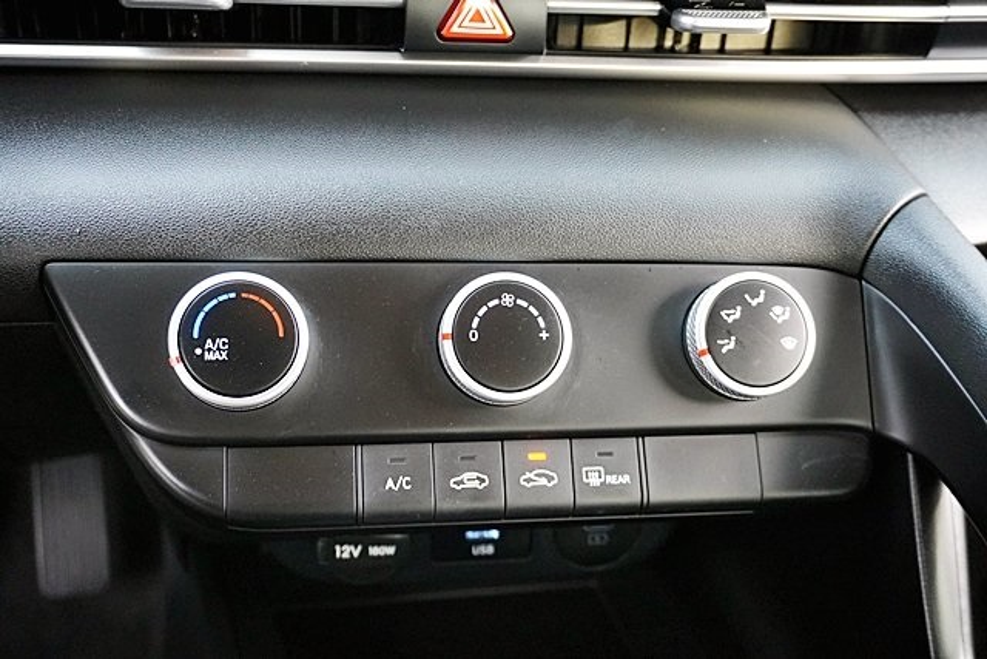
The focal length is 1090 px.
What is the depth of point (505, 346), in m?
0.369
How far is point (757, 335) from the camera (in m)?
0.384
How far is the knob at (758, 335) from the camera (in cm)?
39.1
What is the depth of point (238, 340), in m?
0.354
